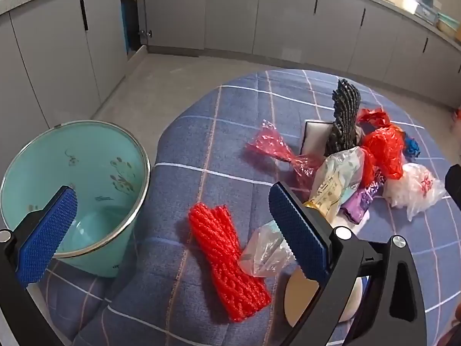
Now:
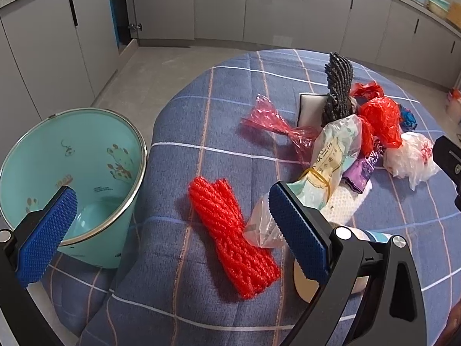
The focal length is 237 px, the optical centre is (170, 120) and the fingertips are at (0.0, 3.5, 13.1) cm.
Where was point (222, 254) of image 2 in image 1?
[216, 279]
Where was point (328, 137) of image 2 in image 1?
[329, 170]
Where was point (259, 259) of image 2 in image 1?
[251, 287]
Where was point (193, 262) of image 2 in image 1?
[188, 284]
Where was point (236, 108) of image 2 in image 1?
[241, 131]
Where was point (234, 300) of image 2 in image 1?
[224, 322]
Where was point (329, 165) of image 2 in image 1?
[328, 199]
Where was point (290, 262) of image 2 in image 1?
[281, 287]
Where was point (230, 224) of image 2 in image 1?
[226, 252]
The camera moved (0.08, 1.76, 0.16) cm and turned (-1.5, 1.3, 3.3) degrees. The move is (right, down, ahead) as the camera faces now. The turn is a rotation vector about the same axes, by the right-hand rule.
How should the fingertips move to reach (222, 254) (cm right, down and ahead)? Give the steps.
In image 1: (216, 279)
Lens distortion: too large to triangulate
Estimated depth ≈ 15.5 cm
Right of the camera ≈ 3.9 cm
Down from the camera ≈ 10.2 cm
Offset = (right, down, depth) - fingertips = (3.9, 10.2, 15.5) - (0.0, 3.5, 13.1) = (3.9, 6.7, 2.4) cm
Would the fingertips close on that exact spot? no
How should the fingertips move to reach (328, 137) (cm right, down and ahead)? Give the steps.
In image 1: (329, 170)
Lens distortion: too large to triangulate
Estimated depth ≈ 18.8 cm
Right of the camera ≈ 15.0 cm
Down from the camera ≈ 1.7 cm
Offset = (right, down, depth) - fingertips = (15.0, 1.7, 18.8) - (0.0, 3.5, 13.1) = (15.0, -1.8, 5.7) cm
Would the fingertips close on that exact spot? no
